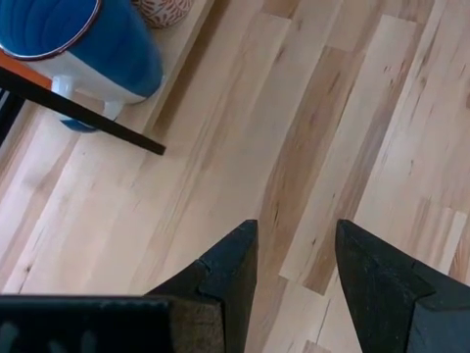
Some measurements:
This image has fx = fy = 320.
**Question:** Left or right: where is the blue-and-white mug relative to the jaws?
**Answer:** left

**Question:** Compute the depth of the blue-and-white mug in camera coordinates.
**Answer:** 0.198m

